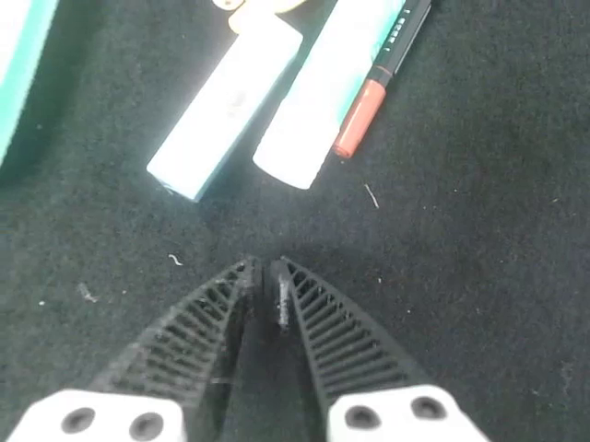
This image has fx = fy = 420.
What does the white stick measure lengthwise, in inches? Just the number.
2.5
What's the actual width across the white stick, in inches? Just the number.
0.7
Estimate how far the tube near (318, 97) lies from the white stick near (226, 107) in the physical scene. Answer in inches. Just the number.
1.1
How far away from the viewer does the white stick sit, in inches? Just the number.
4.9
